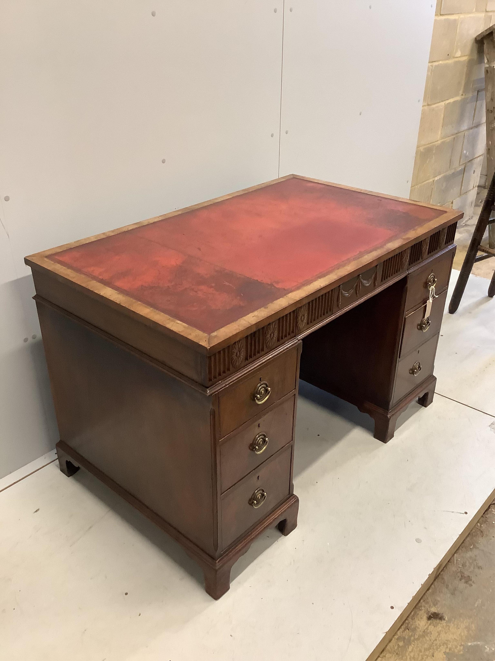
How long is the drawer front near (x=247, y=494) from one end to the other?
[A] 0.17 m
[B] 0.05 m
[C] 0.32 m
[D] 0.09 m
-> C
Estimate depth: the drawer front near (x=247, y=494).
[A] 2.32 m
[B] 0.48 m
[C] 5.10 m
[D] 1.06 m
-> A
